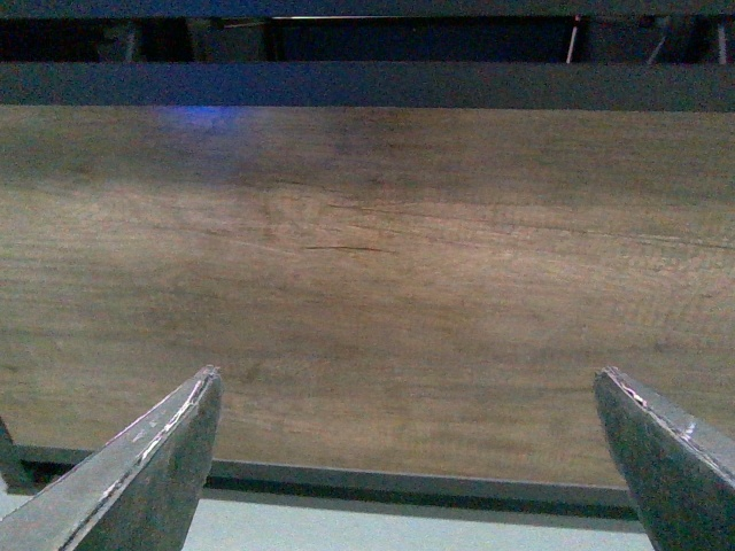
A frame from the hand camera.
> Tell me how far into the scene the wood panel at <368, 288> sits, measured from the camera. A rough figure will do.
42 centimetres
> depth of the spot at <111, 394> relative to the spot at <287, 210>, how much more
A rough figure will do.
13 centimetres
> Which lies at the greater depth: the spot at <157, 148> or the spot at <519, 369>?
The spot at <519, 369>
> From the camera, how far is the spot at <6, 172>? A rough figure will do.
40 centimetres
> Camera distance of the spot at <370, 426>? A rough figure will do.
52 centimetres
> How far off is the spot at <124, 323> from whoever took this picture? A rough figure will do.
47 centimetres
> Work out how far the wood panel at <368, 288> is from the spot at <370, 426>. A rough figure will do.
19 centimetres
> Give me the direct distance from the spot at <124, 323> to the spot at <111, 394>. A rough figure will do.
11 centimetres
